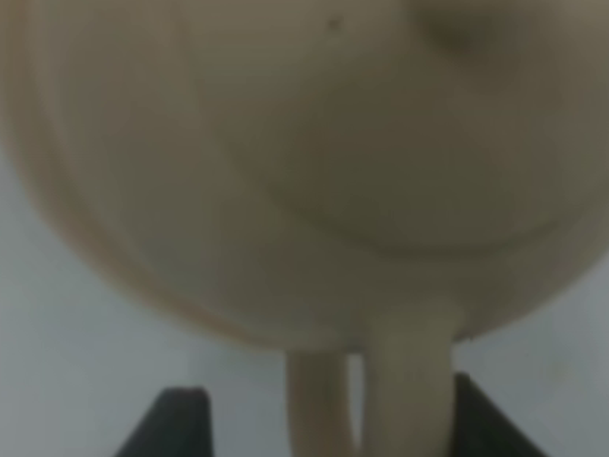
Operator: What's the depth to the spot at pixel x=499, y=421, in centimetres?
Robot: The spot at pixel x=499, y=421 sits about 10.2 cm away.
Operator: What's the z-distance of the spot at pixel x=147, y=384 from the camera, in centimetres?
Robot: It's about 15.8 cm away.
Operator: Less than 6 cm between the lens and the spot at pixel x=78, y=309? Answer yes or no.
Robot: no
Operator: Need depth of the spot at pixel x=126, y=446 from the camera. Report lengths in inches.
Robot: Estimated at 3.9 in.
